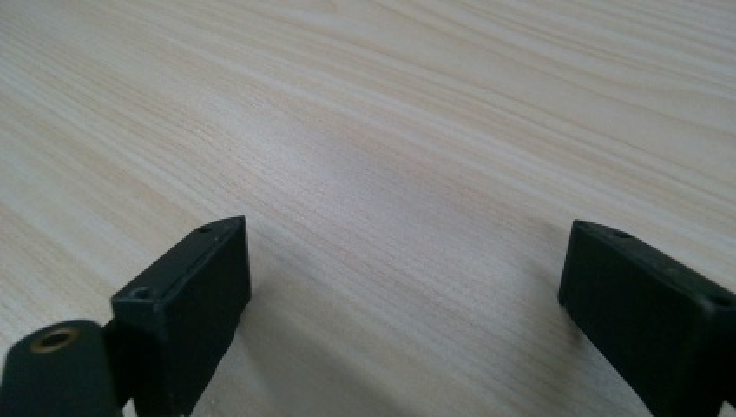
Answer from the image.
* **the spot at pixel (382, 383) depth from viewpoint:** 93 millimeters.
* **the spot at pixel (278, 148) camera depth:** 126 millimeters.
* **the spot at pixel (170, 141) behind the spot at pixel (268, 280) (depth):** 22 millimeters.
* **greater camera distance (the spot at pixel (596, 284), the spot at pixel (497, 238)):** The spot at pixel (497, 238).
